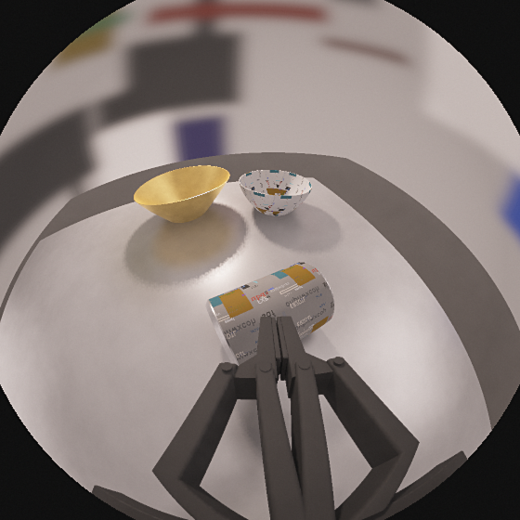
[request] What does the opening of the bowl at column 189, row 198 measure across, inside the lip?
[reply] around 20.5cm
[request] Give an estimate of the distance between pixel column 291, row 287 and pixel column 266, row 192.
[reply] around 32.8cm
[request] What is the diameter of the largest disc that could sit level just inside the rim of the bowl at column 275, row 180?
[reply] around 15.1cm
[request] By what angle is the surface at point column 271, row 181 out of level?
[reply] around 62°
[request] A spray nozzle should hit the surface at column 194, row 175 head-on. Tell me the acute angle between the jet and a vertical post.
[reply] around 55°
